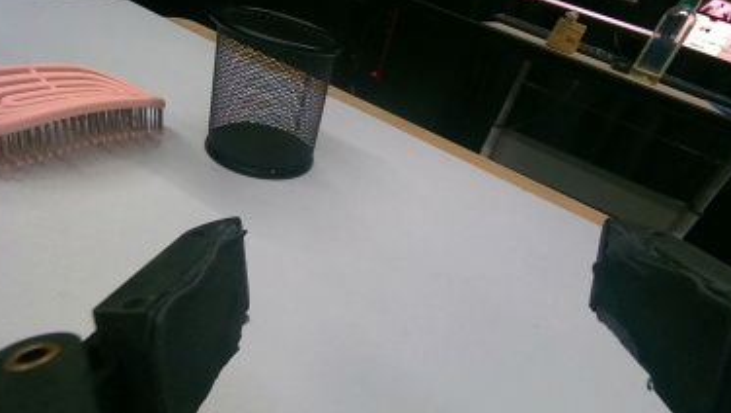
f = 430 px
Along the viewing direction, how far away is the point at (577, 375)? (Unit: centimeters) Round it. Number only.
23
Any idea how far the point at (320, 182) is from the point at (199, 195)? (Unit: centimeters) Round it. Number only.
9
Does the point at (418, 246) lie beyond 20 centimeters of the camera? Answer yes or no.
yes
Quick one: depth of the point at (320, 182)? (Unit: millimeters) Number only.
330
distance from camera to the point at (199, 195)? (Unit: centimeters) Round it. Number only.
27
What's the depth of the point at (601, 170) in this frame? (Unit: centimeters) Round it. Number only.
157
